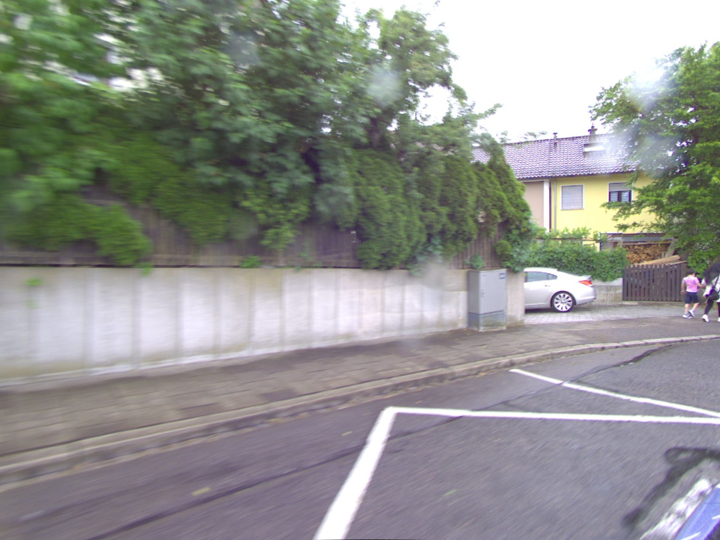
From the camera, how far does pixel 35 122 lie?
4.35 metres

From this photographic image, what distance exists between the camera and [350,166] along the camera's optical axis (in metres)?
7.26

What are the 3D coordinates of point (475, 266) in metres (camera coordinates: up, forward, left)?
(0.07, 9.31, -2.44)

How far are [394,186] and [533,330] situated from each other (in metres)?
4.21

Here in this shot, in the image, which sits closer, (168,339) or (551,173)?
(168,339)

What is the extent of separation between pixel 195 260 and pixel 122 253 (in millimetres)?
931

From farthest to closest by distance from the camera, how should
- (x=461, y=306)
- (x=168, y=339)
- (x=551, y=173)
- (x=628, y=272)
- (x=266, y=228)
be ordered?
1. (x=551, y=173)
2. (x=628, y=272)
3. (x=461, y=306)
4. (x=266, y=228)
5. (x=168, y=339)

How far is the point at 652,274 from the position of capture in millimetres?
15415

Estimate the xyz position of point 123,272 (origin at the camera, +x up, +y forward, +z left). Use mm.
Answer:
(-21, 5359, 2790)

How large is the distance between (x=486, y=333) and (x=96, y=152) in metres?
6.86

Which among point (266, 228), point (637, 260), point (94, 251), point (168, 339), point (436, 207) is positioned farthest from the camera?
point (637, 260)

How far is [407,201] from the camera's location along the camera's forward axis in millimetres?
7691

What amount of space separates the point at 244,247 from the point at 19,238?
2.70 m

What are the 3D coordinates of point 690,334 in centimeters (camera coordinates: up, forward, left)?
(-138, 972, -733)

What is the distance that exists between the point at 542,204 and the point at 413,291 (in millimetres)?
21099

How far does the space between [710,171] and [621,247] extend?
11.0 feet

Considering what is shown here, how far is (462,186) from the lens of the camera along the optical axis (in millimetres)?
7983

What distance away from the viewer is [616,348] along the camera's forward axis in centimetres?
806

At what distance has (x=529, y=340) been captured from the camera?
314 inches

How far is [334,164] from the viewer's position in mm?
6257

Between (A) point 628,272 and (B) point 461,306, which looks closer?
(B) point 461,306

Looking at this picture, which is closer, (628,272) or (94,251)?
(94,251)

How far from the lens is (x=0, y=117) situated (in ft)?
15.5
